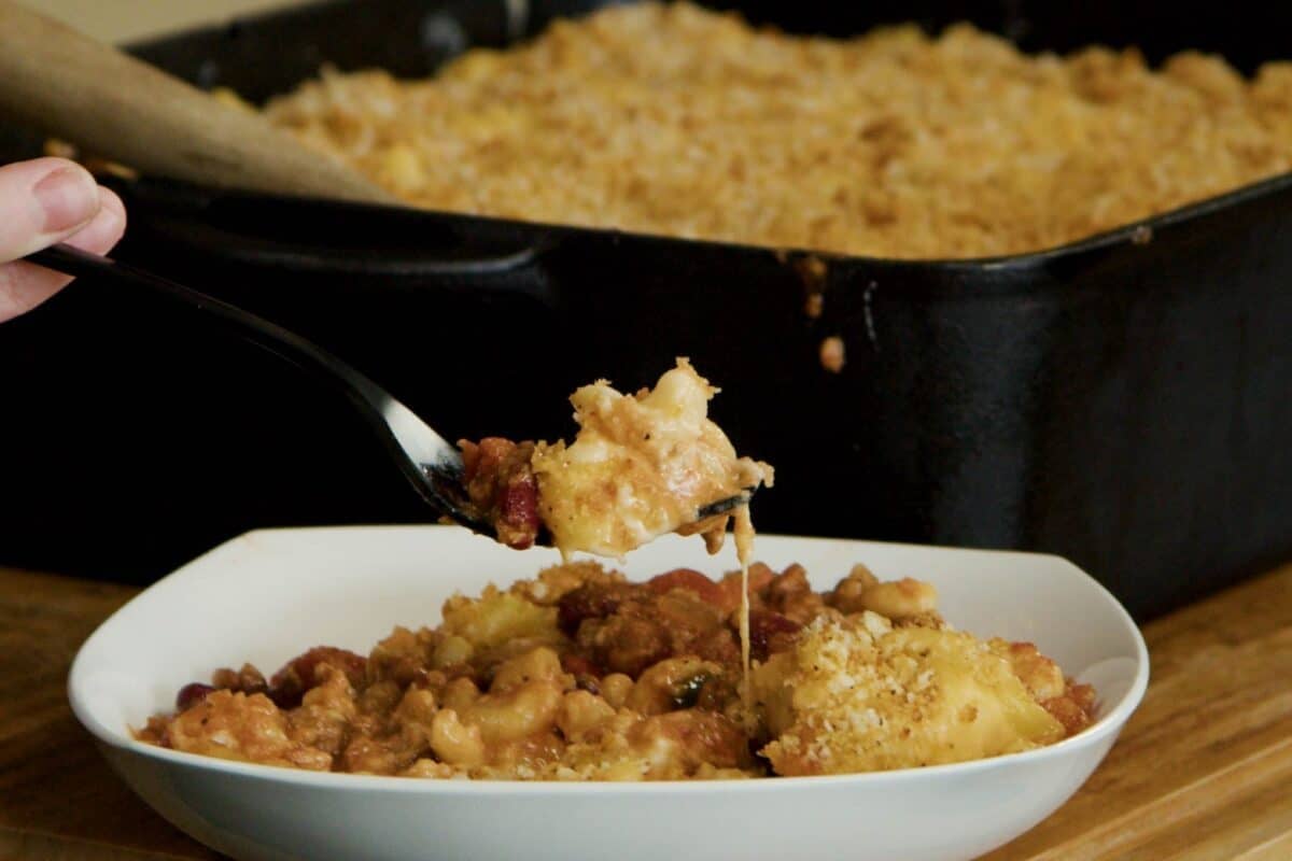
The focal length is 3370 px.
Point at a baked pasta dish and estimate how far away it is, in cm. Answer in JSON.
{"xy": [646, 685], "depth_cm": 60.2}
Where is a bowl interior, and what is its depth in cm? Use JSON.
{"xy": [434, 565], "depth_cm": 68.8}
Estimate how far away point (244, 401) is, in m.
0.737
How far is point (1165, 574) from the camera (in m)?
0.730
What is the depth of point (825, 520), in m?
0.701
